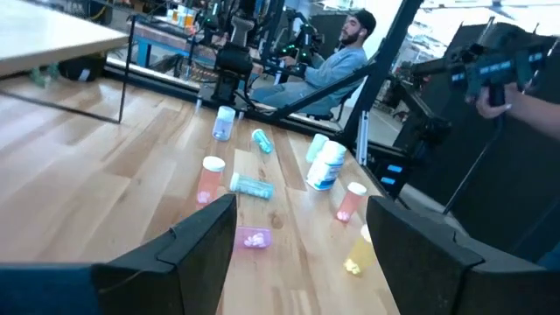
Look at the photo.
**After rotating the image 180 degrees, is the white bottle at (x=327, y=164) on the right or left of the white cap at (x=213, y=163)?**
left

**Which side of the white bottle at (x=327, y=164) is the white cap at (x=213, y=163) on, left or right?**
left

